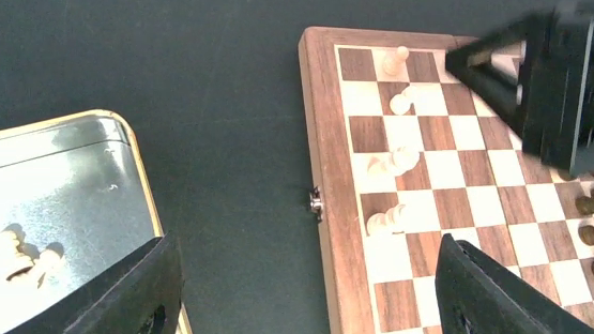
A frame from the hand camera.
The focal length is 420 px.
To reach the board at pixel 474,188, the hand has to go right.
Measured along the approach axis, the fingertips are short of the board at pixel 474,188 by 7.9 in.
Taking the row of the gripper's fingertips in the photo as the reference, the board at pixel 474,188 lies above it.
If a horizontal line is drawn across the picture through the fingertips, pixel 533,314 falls below it.
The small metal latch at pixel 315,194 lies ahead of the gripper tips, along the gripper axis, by 7.0 in.
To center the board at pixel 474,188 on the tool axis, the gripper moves 5.0 in right and 4.8 in down.
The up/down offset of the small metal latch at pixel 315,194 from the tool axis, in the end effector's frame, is 4.3 in down.
